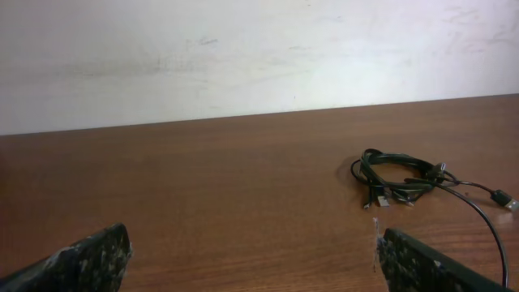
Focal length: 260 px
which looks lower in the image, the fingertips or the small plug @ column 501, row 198 The fingertips.
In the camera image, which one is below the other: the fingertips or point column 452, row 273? Point column 452, row 273.
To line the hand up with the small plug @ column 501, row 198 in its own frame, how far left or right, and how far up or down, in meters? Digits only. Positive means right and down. (+0.303, +0.130)
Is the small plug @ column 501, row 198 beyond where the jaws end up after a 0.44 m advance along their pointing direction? No.
